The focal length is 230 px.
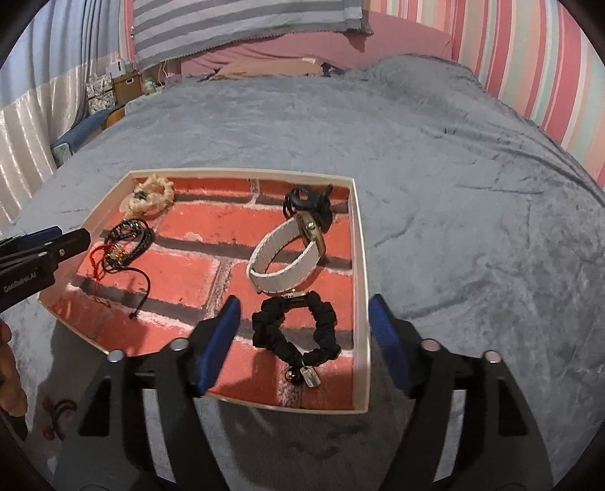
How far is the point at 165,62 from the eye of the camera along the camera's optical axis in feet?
3.792

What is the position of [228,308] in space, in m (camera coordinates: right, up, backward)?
(-0.033, -0.030, -0.099)

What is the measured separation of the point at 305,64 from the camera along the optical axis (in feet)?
3.818

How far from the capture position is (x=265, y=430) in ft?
0.390

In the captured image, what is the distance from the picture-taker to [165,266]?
8.17 inches

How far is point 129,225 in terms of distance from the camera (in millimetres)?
226

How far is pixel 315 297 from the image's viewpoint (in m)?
0.180

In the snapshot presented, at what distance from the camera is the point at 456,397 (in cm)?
12.1

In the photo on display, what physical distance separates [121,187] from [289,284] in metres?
0.294

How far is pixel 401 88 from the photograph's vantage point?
787 millimetres

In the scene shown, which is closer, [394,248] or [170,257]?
[170,257]

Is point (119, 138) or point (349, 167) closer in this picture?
point (349, 167)

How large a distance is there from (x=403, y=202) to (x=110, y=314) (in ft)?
1.210

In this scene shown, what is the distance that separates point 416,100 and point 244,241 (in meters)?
0.797

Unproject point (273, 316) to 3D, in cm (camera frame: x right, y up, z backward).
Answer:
(-2.2, -5.6, -16.7)

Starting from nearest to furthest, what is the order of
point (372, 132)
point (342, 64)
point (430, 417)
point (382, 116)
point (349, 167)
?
point (430, 417), point (349, 167), point (372, 132), point (382, 116), point (342, 64)

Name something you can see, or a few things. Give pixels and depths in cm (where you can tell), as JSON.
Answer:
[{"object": "shallow white-rimmed tray", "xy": [360, 264], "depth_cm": 18.9}, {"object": "red string bracelet", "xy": [96, 260]}, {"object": "cream scrunchie", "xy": [149, 196], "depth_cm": 23.9}, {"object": "white-strap watch", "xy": [287, 260]}, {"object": "black scrunchie", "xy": [295, 332], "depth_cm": 17.2}, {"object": "black clip", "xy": [308, 199], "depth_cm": 23.3}]

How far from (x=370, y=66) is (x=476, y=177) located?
124.6 centimetres
